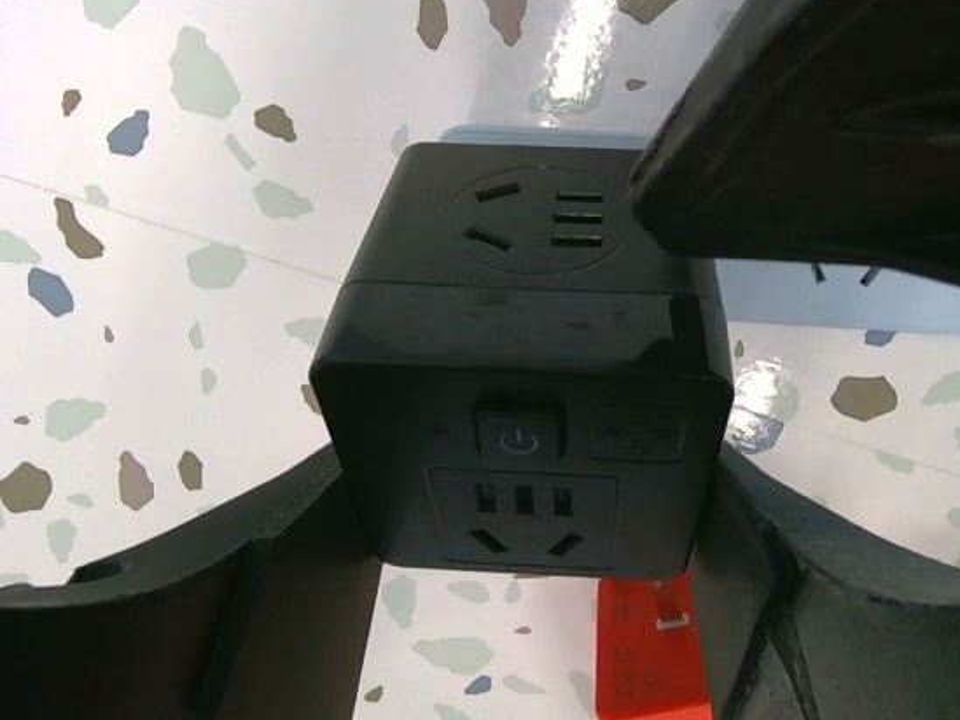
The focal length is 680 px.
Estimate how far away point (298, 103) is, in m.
0.186
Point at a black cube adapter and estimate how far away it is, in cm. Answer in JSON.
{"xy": [525, 359], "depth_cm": 9.1}
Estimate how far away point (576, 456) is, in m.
0.101
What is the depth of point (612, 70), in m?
0.180
